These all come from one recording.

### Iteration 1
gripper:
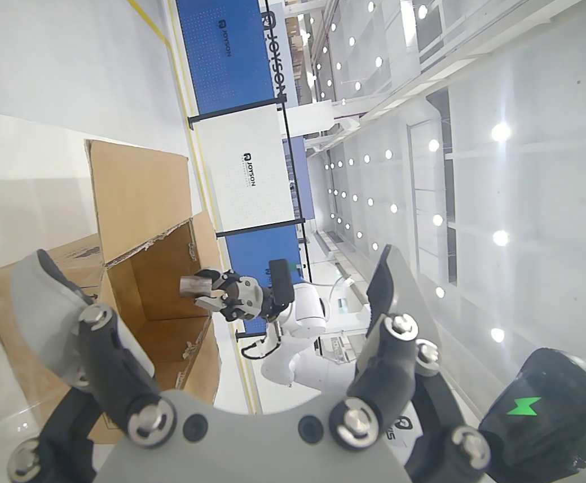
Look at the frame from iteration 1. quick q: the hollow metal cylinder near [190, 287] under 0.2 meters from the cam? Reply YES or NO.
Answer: NO
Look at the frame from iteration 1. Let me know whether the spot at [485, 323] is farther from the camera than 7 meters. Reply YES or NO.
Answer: NO

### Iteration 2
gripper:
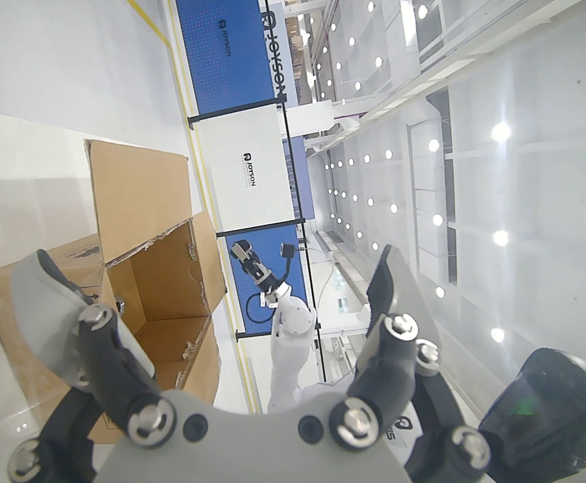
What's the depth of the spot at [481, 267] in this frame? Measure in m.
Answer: 4.66 meters
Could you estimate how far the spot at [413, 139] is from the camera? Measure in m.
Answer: 5.68 meters
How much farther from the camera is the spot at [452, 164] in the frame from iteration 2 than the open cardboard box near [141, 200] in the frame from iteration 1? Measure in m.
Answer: 4.73 meters
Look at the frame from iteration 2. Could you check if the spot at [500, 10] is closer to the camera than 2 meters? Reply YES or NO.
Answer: NO
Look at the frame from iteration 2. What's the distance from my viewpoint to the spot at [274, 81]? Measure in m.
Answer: 2.97 meters
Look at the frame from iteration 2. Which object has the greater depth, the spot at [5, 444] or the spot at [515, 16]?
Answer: The spot at [515, 16]
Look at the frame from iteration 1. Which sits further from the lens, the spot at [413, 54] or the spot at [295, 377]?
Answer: The spot at [413, 54]
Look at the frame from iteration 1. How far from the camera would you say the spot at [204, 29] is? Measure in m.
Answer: 2.18 meters
